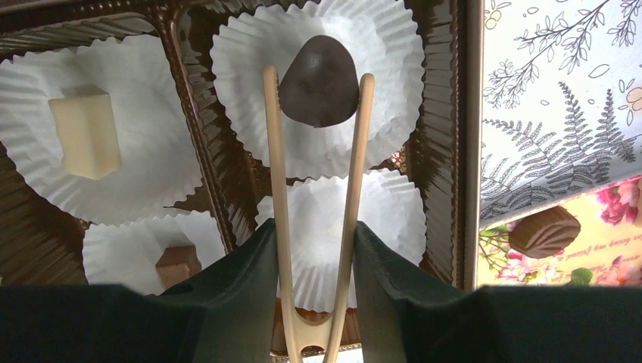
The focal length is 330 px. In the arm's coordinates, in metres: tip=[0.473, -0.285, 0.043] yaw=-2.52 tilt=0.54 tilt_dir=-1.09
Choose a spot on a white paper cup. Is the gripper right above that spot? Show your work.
White paper cup: at (121, 68)
Where the gripper would land: (316, 216)
Offset right in the picture ≈ -0.085 m
Offset up in the picture ≈ 0.068 m
Picture right, in the arm's axes = (cos(yaw), sin(yaw)) = (cos(-2.52), sin(-2.52)) = (-0.813, -0.582)
Picture up, in the arm's axes = (-sin(yaw), cos(yaw)) = (0.582, -0.813)
Move = offset right × picture right + offset up × picture up = -0.085 × (-0.813, -0.582) + 0.068 × (0.582, -0.813) = (0.109, -0.006) m
Target = tip + move = (0.473, -0.285) + (0.109, -0.006) = (0.582, -0.291) m
Length of the move = √(0.109² + (-0.006)²) = 0.109 m
Lined up (within 0.02 m)? 0.109 ≥ 0.02, so no
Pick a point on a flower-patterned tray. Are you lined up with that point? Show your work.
Flower-patterned tray: at (562, 91)
Where the gripper would land: (316, 216)
Offset right in the picture ≈ 0.130 m
Offset up in the picture ≈ 0.058 m
Picture right, in the arm's axes = (cos(yaw), sin(yaw)) = (cos(-2.52), sin(-2.52)) = (-0.813, -0.582)
Picture up, in the arm's axes = (-sin(yaw), cos(yaw)) = (0.582, -0.813)
Move = offset right × picture right + offset up × picture up = 0.130 × (-0.813, -0.582) + 0.058 × (0.582, -0.813) = (-0.072, -0.123) m
Target = tip + move = (0.473, -0.285) + (-0.072, -0.123) = (0.401, -0.408) m
Length of the move = √((-0.072)² + (-0.123)²) = 0.143 m
Lined up (within 0.02 m)? 0.143 ≥ 0.02, so no
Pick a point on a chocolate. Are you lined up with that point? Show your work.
Chocolate: at (319, 83)
Where the gripper would land: (316, 216)
Offset right in the picture ≈ 0.000 m
Offset up in the picture ≈ 0.062 m
Picture right, in the arm's axes = (cos(yaw), sin(yaw)) = (cos(-2.52), sin(-2.52)) = (-0.813, -0.582)
Picture up, in the arm's axes = (-sin(yaw), cos(yaw)) = (0.582, -0.813)
Move = offset right × picture right + offset up × picture up = 0.000 × (-0.813, -0.582) + 0.062 × (0.582, -0.813) = (0.036, -0.050) m
Target = tip + move = (0.473, -0.285) + (0.036, -0.050) = (0.509, -0.335) m
Length of the move = √(0.036² + (-0.050)²) = 0.062 m
Lined up (within 0.02 m)? 0.062 ≥ 0.02, so no
